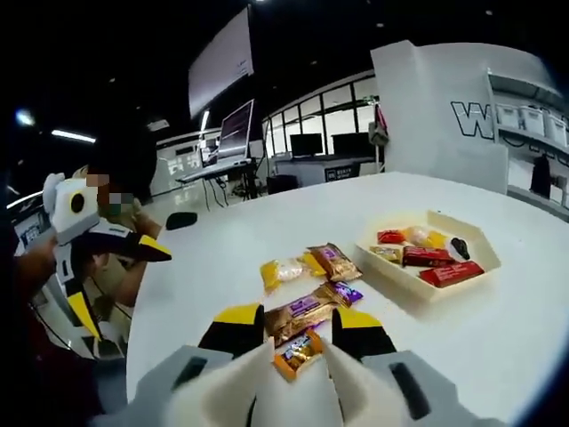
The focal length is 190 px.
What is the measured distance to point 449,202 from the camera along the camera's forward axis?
0.405 m

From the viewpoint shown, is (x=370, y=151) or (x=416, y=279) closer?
(x=416, y=279)

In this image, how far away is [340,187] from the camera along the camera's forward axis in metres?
0.651

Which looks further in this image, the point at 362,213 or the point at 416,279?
the point at 362,213

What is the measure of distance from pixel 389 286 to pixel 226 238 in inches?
11.38

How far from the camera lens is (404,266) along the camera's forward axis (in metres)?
0.194

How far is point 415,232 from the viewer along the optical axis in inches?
9.26

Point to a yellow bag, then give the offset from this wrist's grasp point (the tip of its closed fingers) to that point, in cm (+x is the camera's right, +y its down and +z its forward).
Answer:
[283, 269], offset (-2.4, -0.1, 8.0)

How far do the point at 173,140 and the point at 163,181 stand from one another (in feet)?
4.365

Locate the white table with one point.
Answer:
[498,338]

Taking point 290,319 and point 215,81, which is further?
point 215,81

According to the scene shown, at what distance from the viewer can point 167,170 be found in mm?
4702

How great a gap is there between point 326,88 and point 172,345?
4.292 metres

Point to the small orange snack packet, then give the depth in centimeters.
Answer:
[298,350], 11.7 centimeters

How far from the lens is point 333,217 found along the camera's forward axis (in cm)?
38.8

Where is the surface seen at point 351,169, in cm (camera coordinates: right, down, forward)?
(71.8, -65.7, 221.0)

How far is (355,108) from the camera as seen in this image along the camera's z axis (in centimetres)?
297.6

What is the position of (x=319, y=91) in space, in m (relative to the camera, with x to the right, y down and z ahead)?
(0.552, -2.855, 3.344)

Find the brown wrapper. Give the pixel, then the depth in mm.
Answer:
[302, 316], 145 mm

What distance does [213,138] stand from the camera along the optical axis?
5.010 metres

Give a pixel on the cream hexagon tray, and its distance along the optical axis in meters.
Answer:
(418, 285), 0.136 meters

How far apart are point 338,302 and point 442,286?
114 mm
